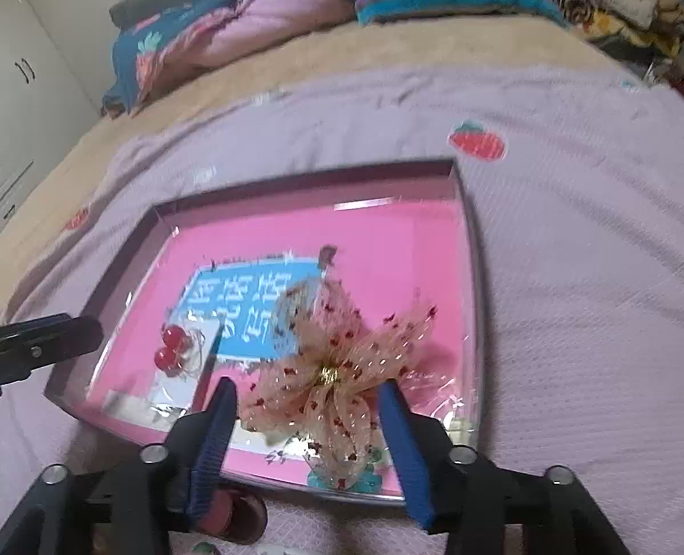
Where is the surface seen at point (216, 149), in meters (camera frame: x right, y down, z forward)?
(-0.169, -0.180, 0.439)

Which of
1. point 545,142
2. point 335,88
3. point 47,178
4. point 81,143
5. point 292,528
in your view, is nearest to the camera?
point 292,528

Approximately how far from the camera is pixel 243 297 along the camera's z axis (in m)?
0.251

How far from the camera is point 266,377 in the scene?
0.179 metres

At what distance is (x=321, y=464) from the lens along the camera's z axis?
0.469 ft

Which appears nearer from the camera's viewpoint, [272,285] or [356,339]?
[356,339]

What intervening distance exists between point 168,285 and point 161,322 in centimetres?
4.5

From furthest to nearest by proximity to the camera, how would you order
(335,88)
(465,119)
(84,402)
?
(335,88), (465,119), (84,402)

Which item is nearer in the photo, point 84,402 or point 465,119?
point 84,402

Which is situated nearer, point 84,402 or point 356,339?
point 356,339

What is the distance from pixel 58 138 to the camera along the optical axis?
69.60 inches

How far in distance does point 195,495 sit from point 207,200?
0.302 metres

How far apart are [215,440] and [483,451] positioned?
0.128m

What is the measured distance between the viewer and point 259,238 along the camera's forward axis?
29.7cm

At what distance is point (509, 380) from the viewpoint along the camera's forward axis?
0.544 feet

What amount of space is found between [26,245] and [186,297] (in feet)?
2.327

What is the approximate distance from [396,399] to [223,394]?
2.18 inches

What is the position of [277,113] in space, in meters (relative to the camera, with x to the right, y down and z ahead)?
(-0.088, -0.240, 0.464)

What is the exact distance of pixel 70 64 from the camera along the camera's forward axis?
171.3 centimetres

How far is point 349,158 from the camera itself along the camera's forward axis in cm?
33.6

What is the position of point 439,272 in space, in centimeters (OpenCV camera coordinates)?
(6.4, -0.4, 22.5)

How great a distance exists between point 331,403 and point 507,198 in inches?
7.89

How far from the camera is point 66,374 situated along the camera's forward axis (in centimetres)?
22.0
